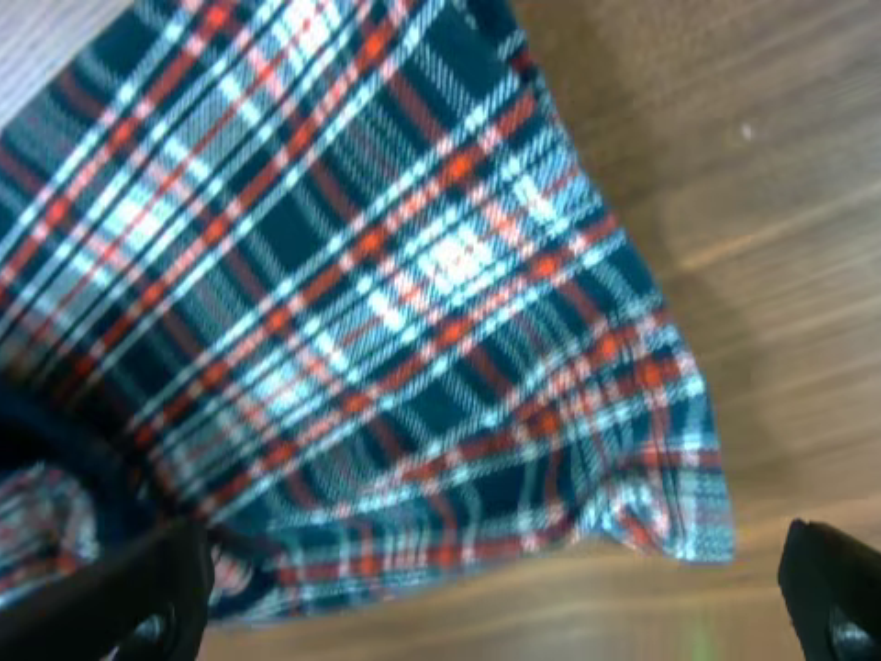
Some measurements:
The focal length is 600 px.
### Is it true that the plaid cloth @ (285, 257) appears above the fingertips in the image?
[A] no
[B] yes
B

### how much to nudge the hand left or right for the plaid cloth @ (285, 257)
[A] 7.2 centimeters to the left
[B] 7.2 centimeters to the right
A

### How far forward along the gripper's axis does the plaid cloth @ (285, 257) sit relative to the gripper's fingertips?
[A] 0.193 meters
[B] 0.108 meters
B

